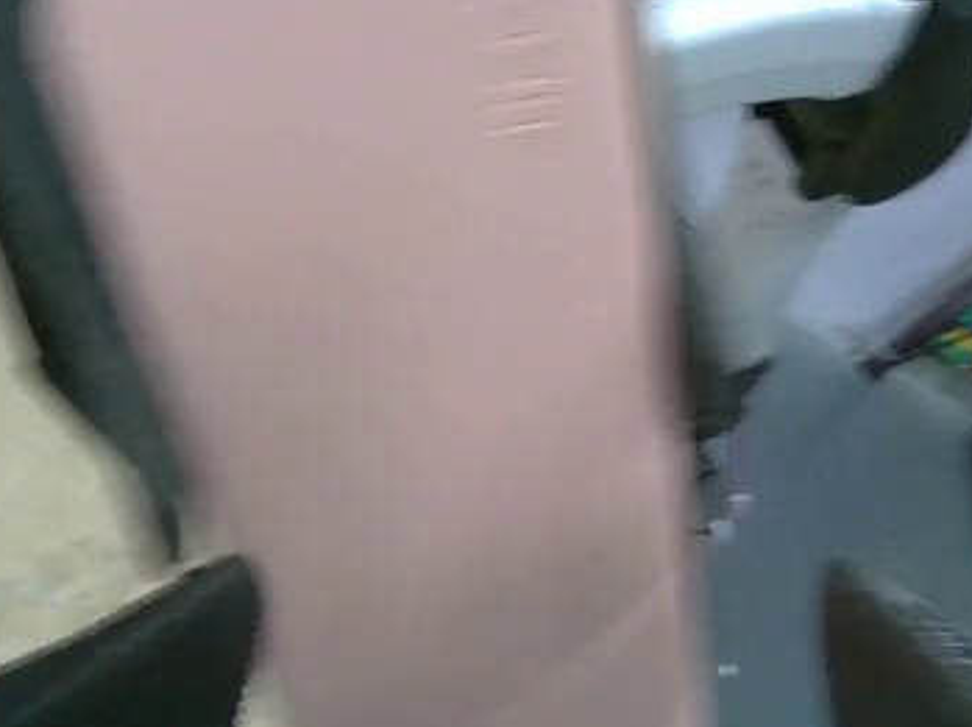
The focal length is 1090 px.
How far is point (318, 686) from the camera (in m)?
0.160
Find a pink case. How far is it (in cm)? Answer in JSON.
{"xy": [346, 90], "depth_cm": 12.6}
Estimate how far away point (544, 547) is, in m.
0.162
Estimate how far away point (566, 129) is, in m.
0.137
